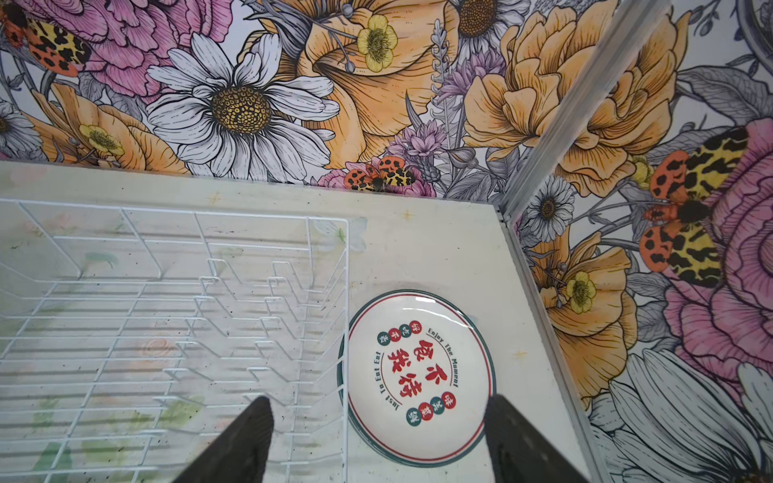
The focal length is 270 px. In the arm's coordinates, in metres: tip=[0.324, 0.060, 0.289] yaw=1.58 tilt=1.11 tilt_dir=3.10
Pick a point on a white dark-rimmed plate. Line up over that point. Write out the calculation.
White dark-rimmed plate: pixel (422, 384)
Spot straight below the gripper: (349, 453)
Offset right in the picture ≈ 0.089 m
Offset up in the picture ≈ 0.065 m
Picture right, in the arm's axes = (cos(yaw), sin(yaw)) = (cos(1.58), sin(1.58)) = (-0.009, 1.000)
Picture up, in the arm's axes = (-sin(yaw), cos(yaw)) = (-1.000, -0.009)
Move = offset right · picture right + offset up · picture up = 0.089 · (-0.009, 1.000) + 0.065 · (-1.000, -0.009) = (-0.066, 0.088) m
Target = tip + move = (0.324, 0.060) + (-0.066, 0.088) = (0.258, 0.148) m
Distance to move = √((-0.066)² + 0.088²) = 0.110 m
Lined up already (within 0.02 m)? 0.110 ≥ 0.02, so no
